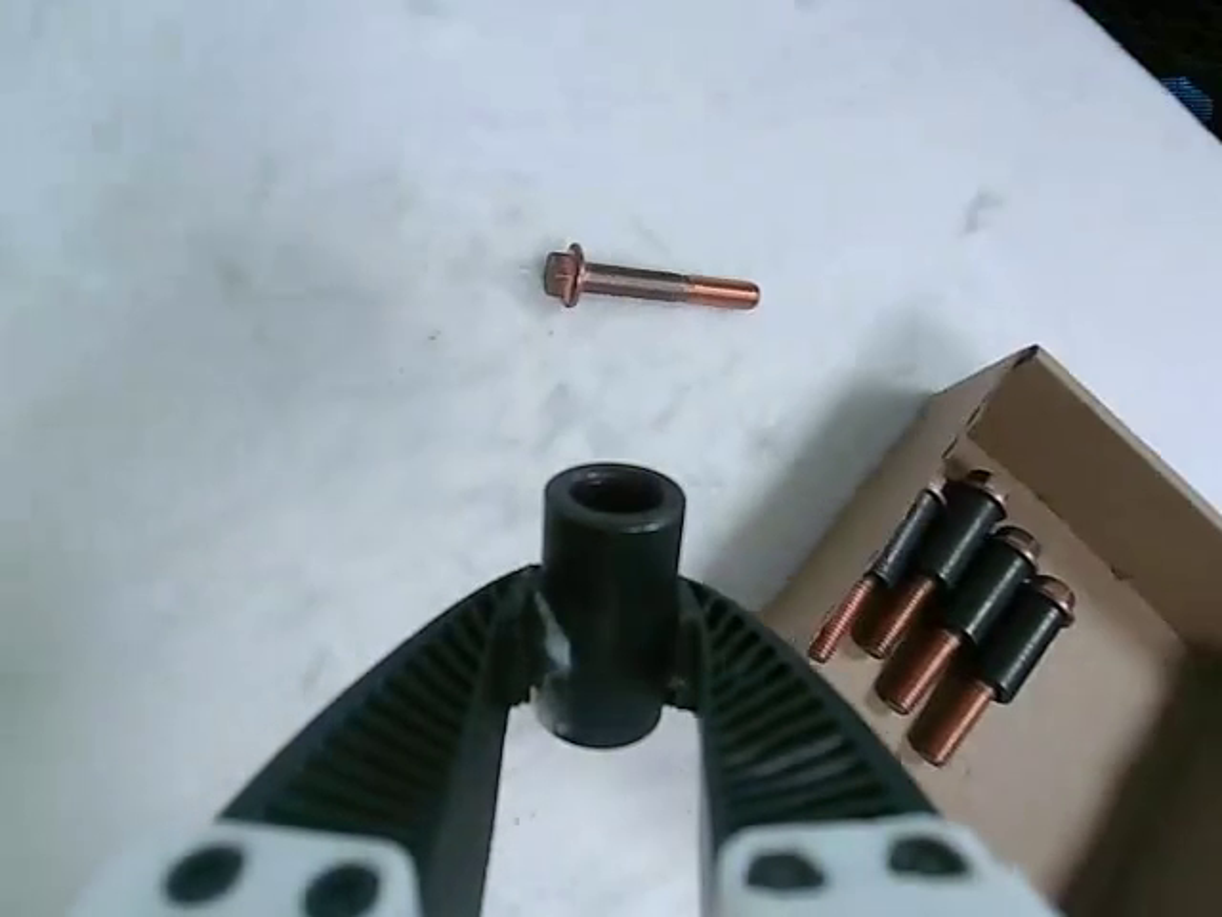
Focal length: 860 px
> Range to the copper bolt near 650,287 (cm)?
27.8 centimetres
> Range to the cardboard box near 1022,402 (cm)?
27.6 centimetres
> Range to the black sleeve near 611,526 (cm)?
11.4 centimetres
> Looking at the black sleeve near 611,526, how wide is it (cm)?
1.9 centimetres
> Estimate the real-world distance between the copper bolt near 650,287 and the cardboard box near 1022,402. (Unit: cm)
12.5 centimetres
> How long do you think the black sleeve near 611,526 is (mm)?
42 millimetres
